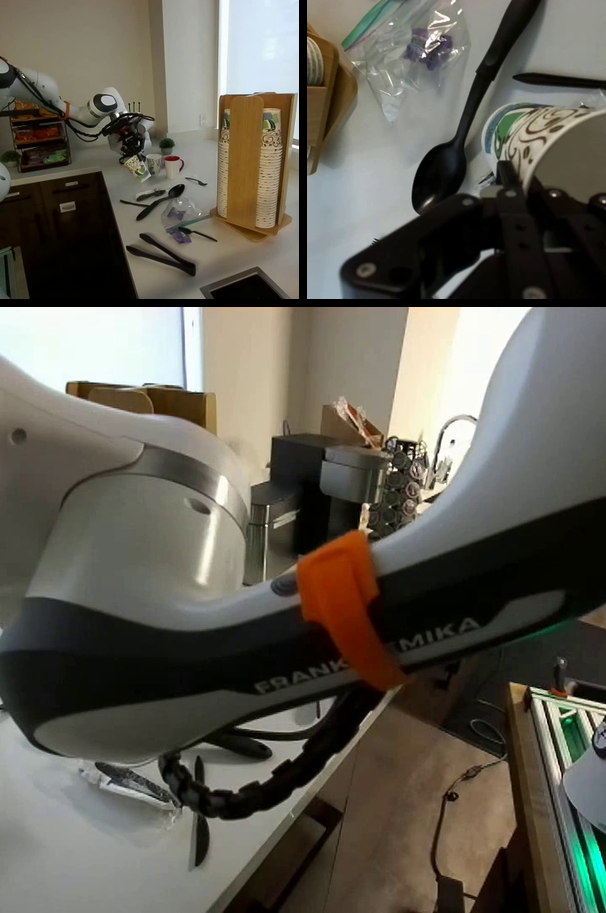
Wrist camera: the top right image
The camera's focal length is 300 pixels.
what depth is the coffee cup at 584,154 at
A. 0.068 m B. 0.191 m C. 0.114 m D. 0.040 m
B. 0.191 m
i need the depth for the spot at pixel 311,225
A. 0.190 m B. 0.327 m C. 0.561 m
C. 0.561 m
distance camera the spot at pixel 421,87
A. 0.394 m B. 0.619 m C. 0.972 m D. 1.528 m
A. 0.394 m
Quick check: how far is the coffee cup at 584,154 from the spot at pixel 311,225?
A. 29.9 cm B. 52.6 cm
B. 52.6 cm
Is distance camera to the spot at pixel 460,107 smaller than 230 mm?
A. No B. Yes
A. No
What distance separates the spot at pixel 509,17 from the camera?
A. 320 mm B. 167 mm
A. 320 mm
